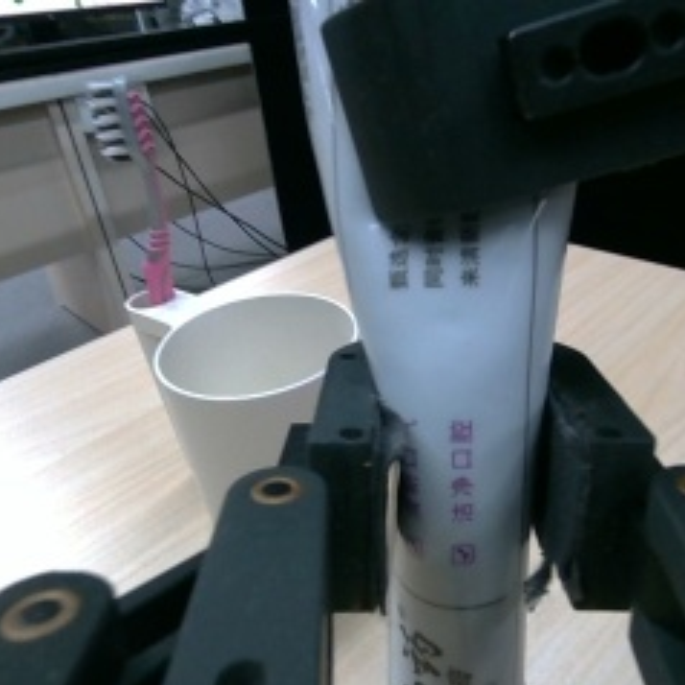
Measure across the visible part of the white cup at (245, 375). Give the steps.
Real size ≈ 8.0 cm
Edges: (176, 437), (328, 301)
Size in the image = √((328 − 176)² + (437 − 301)²) = 204 px
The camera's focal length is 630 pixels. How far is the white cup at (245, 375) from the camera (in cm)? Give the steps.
Depth = focal length × real size / size in the image = 630 × 8.0 / 204 = 24.7 cm
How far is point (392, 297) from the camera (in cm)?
7.6
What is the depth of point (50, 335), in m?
1.793
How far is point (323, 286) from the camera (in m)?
0.501
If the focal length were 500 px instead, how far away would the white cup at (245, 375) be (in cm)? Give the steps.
Depth = focal length × real size / size in the image = 500 × 8.0 / 204 = 19.6 cm
